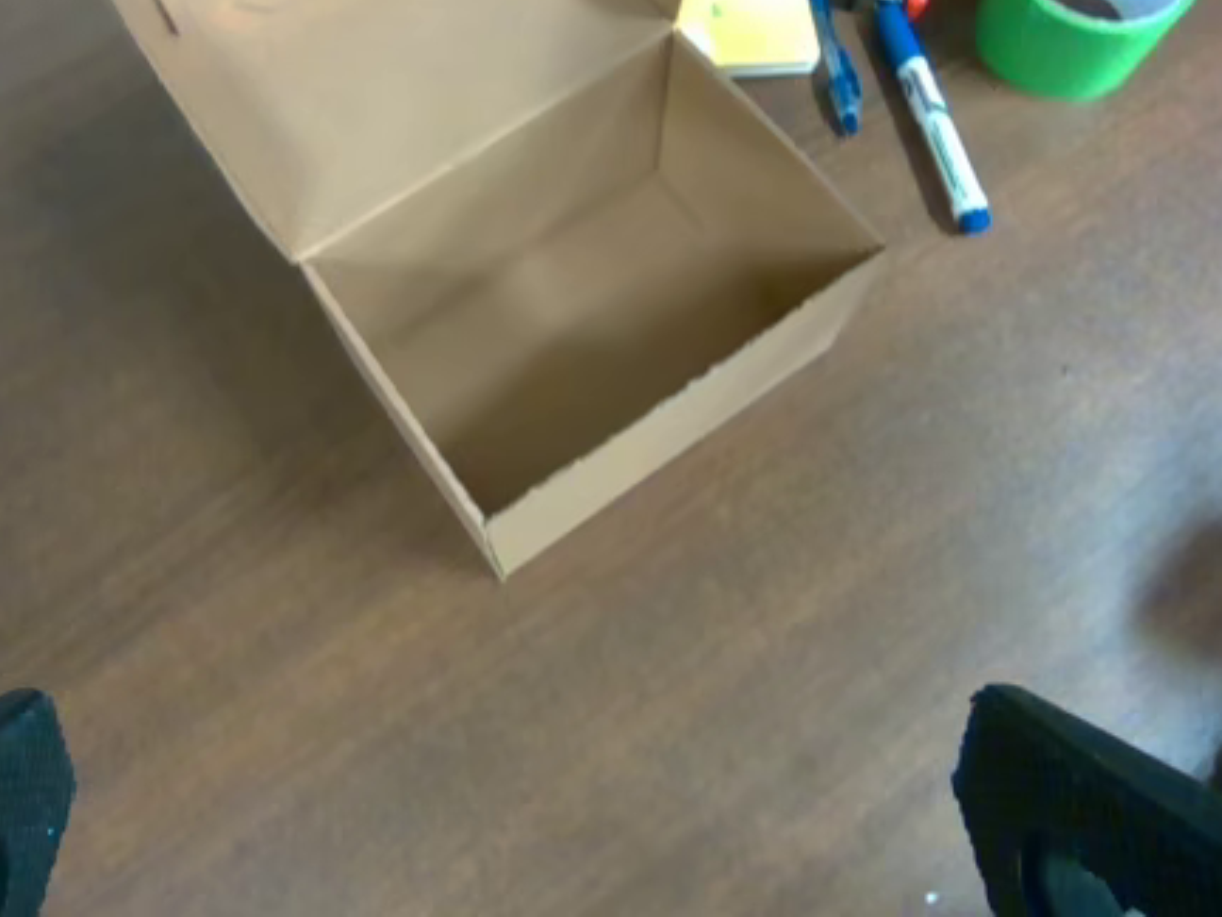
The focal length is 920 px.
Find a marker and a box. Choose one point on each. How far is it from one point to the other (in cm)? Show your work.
Marker: pixel (903, 52), depth: about 48.4 cm
Box: pixel (569, 239), depth: about 47.1 cm
Offset in the image plane: about 20.5 cm
Depth offset = 48.4 - 47.1 = 1.3 cm
Straight-line distance = sqrt(offset in the image plane^2 + depth offset^2) = sqrt(20.5^2 + 1.3^2) = 20.5 cm
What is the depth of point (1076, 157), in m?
0.47
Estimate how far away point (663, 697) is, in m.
0.40
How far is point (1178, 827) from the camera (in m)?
0.07
